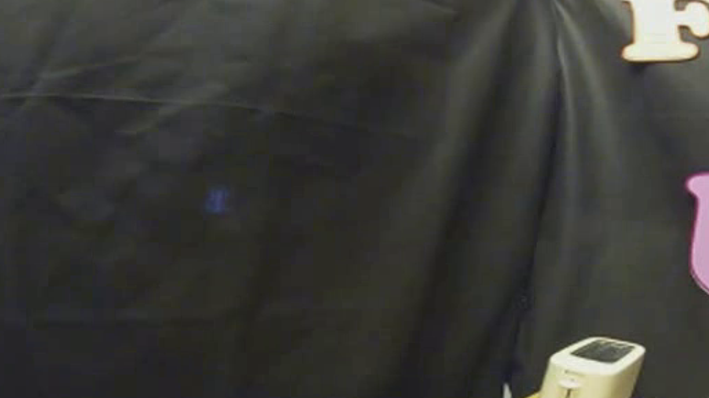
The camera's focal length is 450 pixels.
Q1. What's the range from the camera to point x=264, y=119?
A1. 64.9 cm.

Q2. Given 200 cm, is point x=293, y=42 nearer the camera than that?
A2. Yep.

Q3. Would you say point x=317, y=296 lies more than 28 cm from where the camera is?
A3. Yep.

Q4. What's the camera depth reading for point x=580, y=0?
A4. 89.9 cm.

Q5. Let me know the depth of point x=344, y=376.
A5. 71.3 cm.

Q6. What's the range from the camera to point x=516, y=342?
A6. 93.2 cm.

